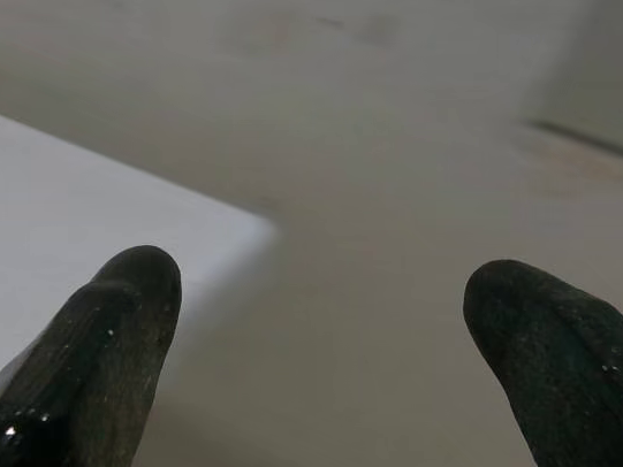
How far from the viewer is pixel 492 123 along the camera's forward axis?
1.298 feet

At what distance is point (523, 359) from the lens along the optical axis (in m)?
0.08

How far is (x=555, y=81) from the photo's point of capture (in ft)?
1.22

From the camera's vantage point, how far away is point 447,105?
1.313ft

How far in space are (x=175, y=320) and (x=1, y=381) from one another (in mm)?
42

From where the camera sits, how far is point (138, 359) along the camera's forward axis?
0.07 m

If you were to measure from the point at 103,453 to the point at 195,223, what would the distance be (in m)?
0.29

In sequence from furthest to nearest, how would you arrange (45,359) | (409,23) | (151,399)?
(409,23) > (151,399) > (45,359)

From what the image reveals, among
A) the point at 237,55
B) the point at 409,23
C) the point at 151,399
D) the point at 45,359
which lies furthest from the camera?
the point at 237,55

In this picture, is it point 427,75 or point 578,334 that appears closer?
point 578,334

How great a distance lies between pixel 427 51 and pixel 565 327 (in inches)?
14.33

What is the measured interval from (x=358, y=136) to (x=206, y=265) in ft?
0.66

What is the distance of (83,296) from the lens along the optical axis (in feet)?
0.24

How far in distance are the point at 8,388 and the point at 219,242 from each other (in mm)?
281

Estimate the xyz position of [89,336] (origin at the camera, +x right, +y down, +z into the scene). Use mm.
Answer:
(-31, 14, 63)

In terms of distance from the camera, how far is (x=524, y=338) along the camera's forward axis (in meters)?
0.08

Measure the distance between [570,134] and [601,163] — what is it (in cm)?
3.5

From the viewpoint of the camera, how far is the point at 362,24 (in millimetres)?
397

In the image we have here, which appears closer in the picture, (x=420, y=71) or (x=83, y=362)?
(x=83, y=362)

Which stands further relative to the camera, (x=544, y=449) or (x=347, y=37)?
(x=347, y=37)

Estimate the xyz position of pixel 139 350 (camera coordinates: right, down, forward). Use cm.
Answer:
(-2.8, 1.9, 7.5)

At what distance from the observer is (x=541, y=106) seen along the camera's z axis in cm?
38.1

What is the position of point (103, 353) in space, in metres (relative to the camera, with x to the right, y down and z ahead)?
(-0.028, 0.016, 0.062)
